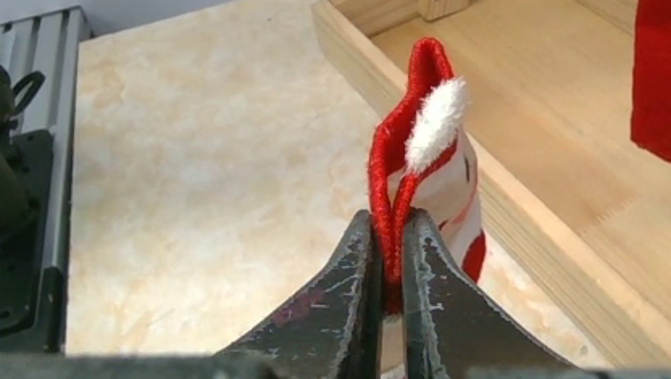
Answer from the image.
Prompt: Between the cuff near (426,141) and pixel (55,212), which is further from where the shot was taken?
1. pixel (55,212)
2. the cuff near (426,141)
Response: 1.

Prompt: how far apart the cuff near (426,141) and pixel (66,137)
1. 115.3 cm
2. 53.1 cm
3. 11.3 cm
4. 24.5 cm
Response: 2.

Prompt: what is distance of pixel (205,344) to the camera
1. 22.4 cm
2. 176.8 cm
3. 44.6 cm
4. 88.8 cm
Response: 3.

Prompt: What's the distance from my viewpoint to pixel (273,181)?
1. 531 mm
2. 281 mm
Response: 1.

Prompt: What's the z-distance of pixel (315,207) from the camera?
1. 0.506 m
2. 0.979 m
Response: 1.

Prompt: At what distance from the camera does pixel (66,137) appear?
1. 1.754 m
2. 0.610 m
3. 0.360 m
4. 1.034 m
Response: 2.

